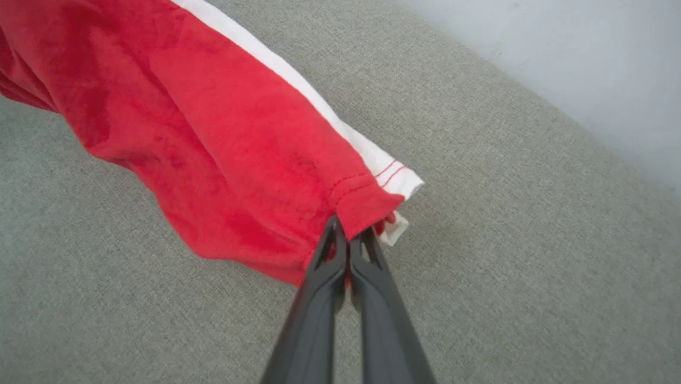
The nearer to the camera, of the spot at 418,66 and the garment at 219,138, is the garment at 219,138.
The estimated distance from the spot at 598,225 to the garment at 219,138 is 29.1 cm.
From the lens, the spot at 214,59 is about 17.2 cm away.
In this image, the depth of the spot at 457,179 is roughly 23.9 cm.
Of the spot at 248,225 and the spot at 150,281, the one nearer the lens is the spot at 248,225.
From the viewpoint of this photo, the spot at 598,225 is 23.2 cm away.
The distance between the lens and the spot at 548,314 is 20.3 cm.
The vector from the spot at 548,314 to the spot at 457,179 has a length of 11.6 cm.
